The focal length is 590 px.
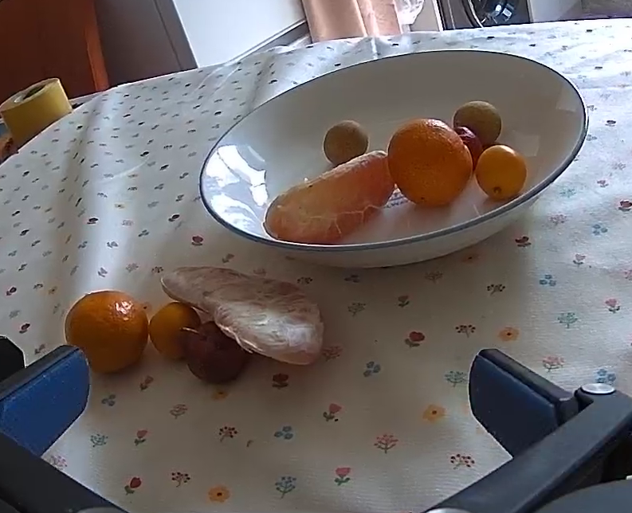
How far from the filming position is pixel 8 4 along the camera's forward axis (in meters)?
1.186

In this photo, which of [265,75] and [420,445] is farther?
[265,75]

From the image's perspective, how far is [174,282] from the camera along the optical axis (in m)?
0.264

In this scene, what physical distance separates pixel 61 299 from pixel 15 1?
119.6cm

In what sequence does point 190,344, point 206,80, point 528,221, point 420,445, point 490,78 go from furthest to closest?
point 206,80 > point 490,78 > point 528,221 > point 190,344 > point 420,445

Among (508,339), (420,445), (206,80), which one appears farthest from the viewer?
(206,80)

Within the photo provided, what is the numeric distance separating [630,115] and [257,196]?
0.752 feet

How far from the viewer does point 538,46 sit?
0.441 metres

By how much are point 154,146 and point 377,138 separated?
20.7 centimetres

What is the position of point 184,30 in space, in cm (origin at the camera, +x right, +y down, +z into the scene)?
(-24.9, -43.0, 105.8)

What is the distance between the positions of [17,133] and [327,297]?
49.5 cm

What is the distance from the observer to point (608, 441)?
7.5 centimetres

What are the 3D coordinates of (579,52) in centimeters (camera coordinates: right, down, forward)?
(20.7, -15.4, 41.0)

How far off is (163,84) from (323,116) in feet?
1.040

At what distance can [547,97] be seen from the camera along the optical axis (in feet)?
0.980

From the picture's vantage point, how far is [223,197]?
29.9 centimetres

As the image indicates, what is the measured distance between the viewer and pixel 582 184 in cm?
28.3

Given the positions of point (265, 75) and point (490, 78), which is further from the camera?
point (265, 75)

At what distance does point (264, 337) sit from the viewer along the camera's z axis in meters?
0.209

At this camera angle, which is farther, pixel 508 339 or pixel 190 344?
pixel 190 344

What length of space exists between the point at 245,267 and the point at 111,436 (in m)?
0.114

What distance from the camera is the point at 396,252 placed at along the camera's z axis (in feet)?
0.765

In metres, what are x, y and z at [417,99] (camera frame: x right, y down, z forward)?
(0.065, -0.099, 0.366)
